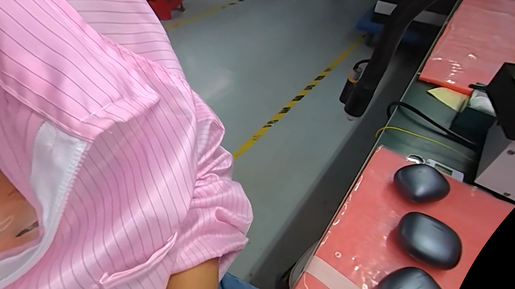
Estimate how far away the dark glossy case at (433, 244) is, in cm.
27.5
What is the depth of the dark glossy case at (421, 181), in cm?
32.9
